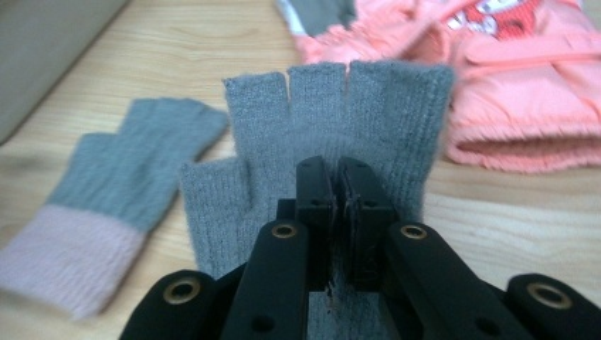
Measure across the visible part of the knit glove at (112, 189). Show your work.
Actual span ≈ 15.4 cm
Edge pixels: (39, 298), (173, 100)
Span in pixels = √((173 − 39)² + (298 − 100)²) = 239 px
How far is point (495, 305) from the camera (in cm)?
4.8
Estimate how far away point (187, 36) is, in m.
0.30
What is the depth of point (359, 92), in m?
0.10
